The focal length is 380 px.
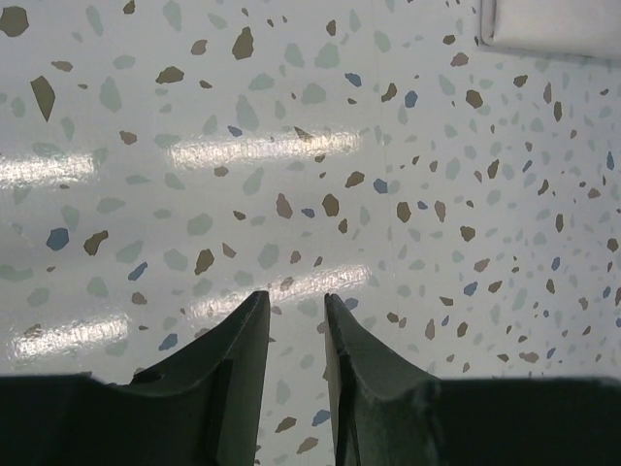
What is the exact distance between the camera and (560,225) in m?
0.414

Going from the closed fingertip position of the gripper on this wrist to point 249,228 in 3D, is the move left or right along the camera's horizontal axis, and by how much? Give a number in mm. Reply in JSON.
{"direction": "left", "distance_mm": 44}

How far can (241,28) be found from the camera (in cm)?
27.5

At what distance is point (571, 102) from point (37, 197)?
0.495 metres

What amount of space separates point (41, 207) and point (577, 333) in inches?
21.43

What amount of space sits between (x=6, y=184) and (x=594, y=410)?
302 millimetres

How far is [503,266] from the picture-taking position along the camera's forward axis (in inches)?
15.35

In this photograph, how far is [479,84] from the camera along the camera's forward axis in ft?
1.166

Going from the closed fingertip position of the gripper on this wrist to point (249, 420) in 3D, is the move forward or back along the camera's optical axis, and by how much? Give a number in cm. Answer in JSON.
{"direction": "back", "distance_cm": 4.6}

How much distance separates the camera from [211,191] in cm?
28.0

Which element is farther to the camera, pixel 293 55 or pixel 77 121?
pixel 293 55

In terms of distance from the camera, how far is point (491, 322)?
1.288ft

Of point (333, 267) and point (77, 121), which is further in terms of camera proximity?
point (333, 267)

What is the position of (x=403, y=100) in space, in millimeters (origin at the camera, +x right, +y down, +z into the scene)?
(75, -118, 328)

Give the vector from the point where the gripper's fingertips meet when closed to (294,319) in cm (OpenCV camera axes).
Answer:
(-1.0, 4.5, 16.6)

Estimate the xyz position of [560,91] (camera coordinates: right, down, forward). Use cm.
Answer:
(25.6, -15.2, 39.3)

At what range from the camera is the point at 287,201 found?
301mm

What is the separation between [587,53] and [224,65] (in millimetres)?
357

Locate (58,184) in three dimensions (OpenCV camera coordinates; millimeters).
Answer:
(-169, -34, 245)

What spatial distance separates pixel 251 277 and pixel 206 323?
4.9 centimetres

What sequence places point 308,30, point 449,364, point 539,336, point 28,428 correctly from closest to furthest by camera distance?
point 28,428 < point 308,30 < point 449,364 < point 539,336

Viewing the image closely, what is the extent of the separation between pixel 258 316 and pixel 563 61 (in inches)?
17.32

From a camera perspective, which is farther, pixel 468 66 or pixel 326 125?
pixel 468 66

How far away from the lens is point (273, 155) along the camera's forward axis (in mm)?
293

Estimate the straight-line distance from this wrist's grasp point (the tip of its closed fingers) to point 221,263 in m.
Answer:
0.154

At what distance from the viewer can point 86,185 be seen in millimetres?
251

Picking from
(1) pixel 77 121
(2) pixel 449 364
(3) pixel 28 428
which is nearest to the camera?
(3) pixel 28 428
